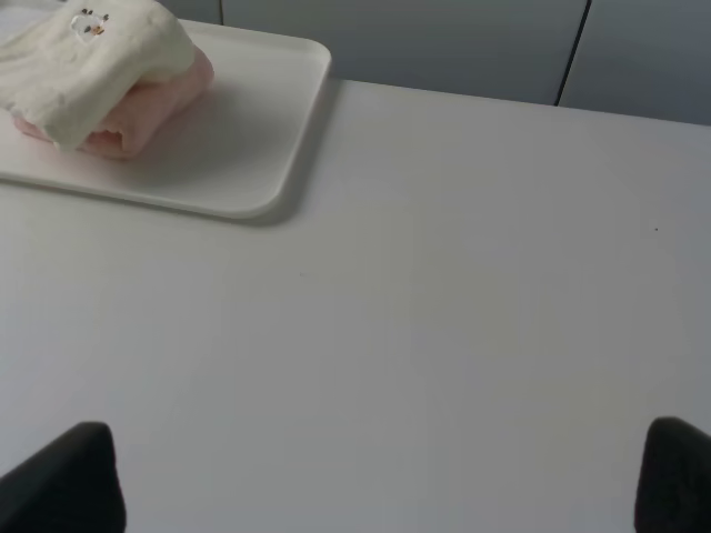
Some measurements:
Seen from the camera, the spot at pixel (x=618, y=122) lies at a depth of 65 cm.
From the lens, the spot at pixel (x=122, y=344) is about 44 cm away.
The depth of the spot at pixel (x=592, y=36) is 72 cm.
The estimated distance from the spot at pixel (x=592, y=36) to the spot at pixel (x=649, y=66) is 7 cm.
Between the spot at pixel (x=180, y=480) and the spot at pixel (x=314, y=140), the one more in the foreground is the spot at pixel (x=180, y=480).
